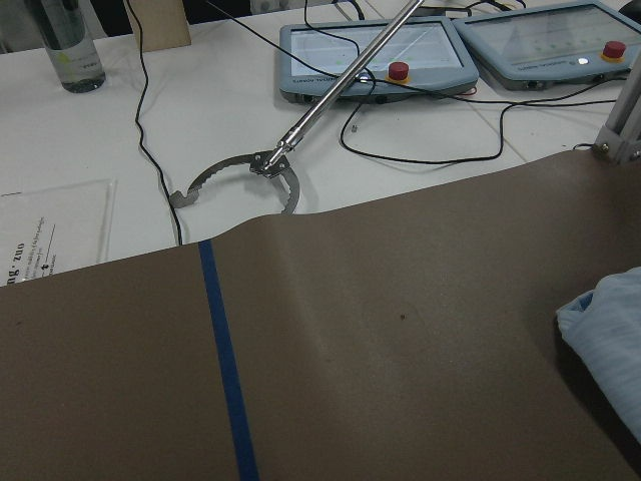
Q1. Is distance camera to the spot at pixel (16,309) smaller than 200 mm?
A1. no

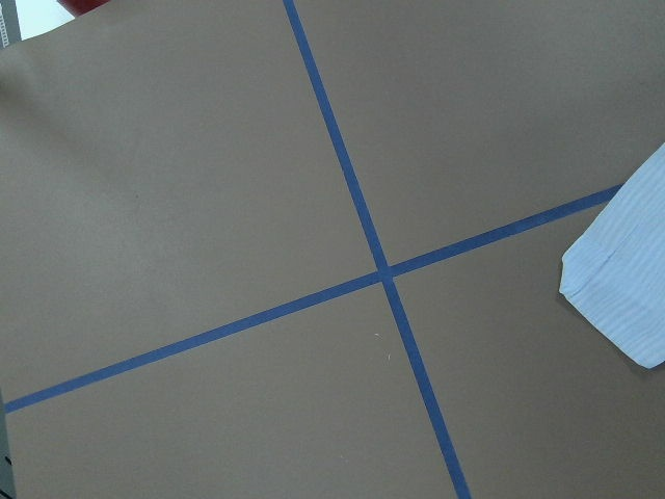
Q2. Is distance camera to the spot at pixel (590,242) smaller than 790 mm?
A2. yes

